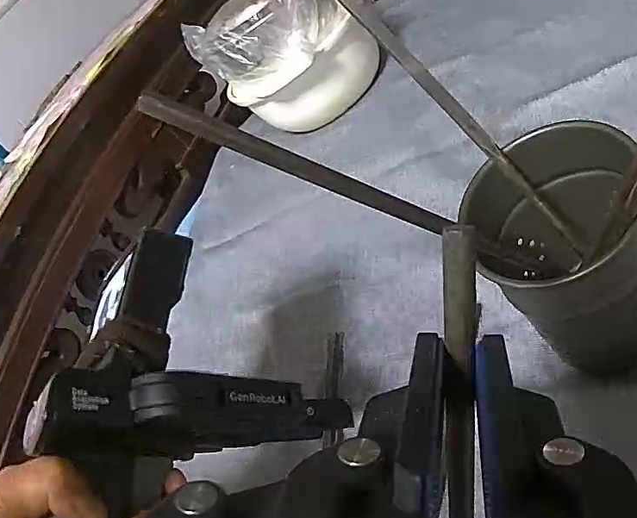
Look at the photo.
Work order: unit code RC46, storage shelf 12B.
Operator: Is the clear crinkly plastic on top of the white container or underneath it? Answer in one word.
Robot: Top
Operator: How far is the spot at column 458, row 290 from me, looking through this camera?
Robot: 124 millimeters.
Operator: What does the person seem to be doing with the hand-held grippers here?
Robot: Handling thin sticks with the grippers
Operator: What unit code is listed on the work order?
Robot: RC46
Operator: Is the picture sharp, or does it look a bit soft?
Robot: The picture looks a bit soft, with fine details smeared.
